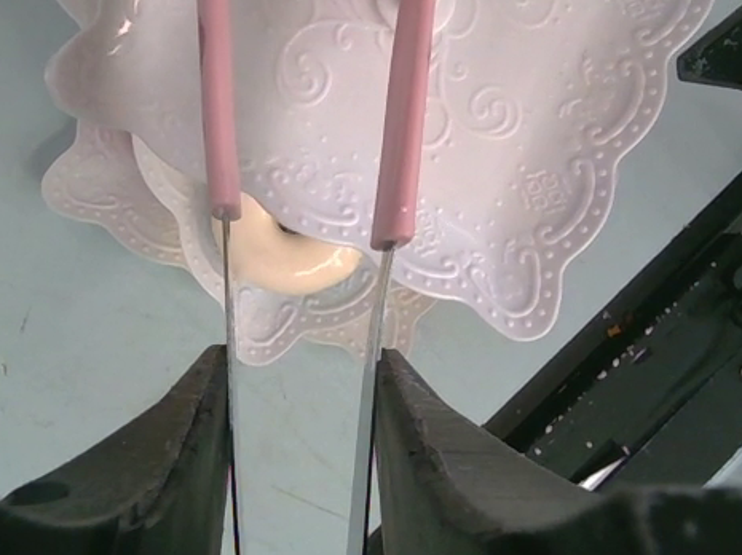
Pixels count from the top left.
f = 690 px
the top tier at pixel (532,83) forward offset from the fingertips along the tool axis (cm): 8.6
end effector lateral offset to the top tier at pixel (532,83) (cm; count left as positive): -6.4
